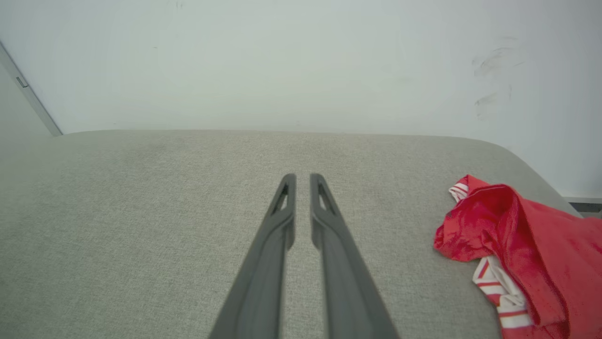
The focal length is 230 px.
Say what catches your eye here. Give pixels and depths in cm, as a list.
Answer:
- garment (522, 239): 19.8 cm

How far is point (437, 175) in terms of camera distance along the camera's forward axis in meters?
0.35

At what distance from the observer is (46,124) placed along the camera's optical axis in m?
0.82

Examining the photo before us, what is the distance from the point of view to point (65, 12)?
0.59m

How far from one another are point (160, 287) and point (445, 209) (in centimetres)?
34.2

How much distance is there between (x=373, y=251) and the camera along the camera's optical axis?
24.9 cm

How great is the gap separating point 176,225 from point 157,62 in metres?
0.56

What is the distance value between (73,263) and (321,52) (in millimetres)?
588

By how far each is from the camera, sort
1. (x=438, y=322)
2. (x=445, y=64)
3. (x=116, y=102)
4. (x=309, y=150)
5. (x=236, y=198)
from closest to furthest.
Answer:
(x=438, y=322) < (x=236, y=198) < (x=309, y=150) < (x=445, y=64) < (x=116, y=102)

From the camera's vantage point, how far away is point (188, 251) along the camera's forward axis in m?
0.26

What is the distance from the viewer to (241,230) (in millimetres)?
276

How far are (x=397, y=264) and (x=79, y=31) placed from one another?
0.95 m

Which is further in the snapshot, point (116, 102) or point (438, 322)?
point (116, 102)

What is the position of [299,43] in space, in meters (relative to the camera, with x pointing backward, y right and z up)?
(-0.556, 0.000, 0.301)

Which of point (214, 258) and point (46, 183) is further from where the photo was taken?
point (46, 183)

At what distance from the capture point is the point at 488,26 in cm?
47.7

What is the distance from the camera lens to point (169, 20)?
0.57 meters

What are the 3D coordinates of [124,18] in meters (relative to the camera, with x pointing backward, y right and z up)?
(-0.581, -0.460, 0.390)
